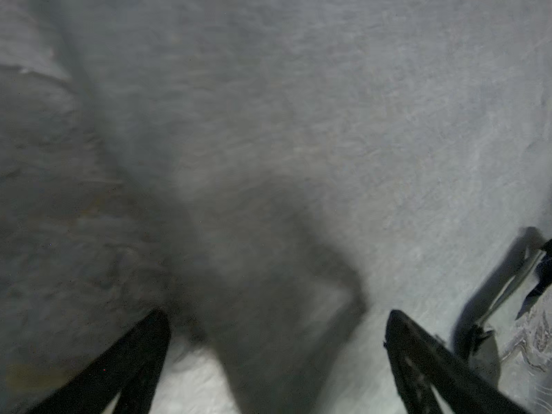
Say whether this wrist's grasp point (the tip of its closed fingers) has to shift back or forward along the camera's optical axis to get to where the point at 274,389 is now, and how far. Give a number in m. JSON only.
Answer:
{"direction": "forward", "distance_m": 0.028}

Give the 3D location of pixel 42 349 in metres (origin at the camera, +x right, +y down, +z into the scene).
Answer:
(-0.082, 0.047, 0.083)

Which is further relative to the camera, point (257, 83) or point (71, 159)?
point (257, 83)

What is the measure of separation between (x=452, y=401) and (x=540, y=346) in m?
0.399

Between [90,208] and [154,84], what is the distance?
0.051 m

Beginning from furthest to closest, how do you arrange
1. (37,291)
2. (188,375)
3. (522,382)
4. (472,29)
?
(522,382), (472,29), (188,375), (37,291)

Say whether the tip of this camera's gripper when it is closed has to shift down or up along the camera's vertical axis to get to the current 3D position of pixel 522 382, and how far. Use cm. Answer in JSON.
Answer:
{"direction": "down", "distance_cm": 14.9}

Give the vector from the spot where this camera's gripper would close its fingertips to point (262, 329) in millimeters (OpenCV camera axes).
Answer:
(-8, 11, 24)

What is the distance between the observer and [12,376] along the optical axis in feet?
0.263

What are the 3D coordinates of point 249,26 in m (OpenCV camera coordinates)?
(-0.012, -0.077, 0.103)

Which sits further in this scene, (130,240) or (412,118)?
(412,118)

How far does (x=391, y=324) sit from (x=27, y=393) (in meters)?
0.134

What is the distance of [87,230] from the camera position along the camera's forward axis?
0.087 meters

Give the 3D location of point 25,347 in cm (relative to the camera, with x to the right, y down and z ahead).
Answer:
(-8.6, 4.5, 8.1)

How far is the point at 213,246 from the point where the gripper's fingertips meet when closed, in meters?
0.044

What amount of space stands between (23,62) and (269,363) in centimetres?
15.4

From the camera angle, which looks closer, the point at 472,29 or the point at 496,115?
the point at 472,29

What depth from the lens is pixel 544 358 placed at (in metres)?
0.310

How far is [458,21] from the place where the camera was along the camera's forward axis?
0.128 m

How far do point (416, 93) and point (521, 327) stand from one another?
0.324 meters

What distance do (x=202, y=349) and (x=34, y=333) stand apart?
6.0cm

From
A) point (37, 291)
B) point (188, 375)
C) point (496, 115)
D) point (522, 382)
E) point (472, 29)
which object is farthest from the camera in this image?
point (522, 382)

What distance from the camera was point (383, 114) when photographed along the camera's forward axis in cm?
11.2

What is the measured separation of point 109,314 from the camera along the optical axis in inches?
3.59

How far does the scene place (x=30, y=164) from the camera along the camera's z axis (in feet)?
0.260

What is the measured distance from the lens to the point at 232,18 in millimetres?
101

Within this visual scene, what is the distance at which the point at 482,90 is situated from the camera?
5.69 inches
